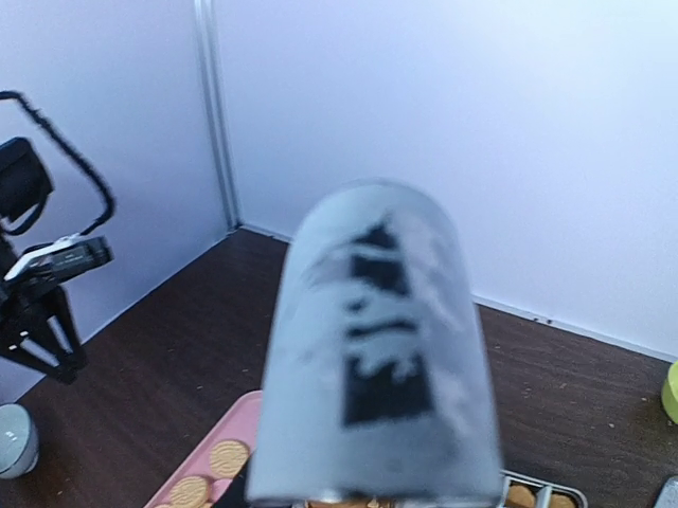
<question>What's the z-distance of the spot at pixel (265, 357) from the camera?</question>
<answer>Approximately 48.6 cm.</answer>
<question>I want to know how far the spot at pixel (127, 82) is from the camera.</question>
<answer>Approximately 49.5 cm.</answer>
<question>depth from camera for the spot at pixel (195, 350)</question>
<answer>Approximately 49.3 cm.</answer>
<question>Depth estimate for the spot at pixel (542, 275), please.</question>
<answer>Approximately 51.5 cm.</answer>
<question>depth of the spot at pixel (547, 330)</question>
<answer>Approximately 50.5 cm.</answer>
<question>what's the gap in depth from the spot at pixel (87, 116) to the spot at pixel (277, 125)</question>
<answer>Approximately 18.6 cm.</answer>
